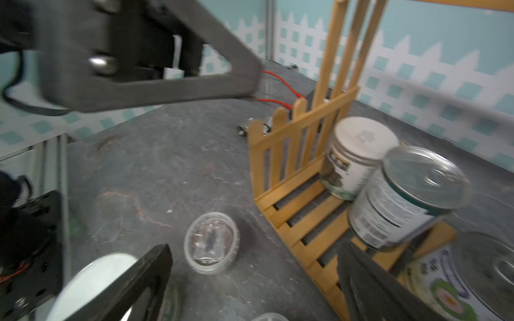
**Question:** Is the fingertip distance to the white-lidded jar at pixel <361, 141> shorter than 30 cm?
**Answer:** yes

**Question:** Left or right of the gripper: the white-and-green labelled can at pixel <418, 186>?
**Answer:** right

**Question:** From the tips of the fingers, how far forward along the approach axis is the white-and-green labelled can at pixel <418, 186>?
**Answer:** 8.9 cm

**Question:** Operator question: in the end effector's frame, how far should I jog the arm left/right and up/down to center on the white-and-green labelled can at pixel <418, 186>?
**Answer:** 16.7 cm right, 2.0 cm down

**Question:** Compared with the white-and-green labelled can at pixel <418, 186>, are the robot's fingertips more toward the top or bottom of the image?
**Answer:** bottom

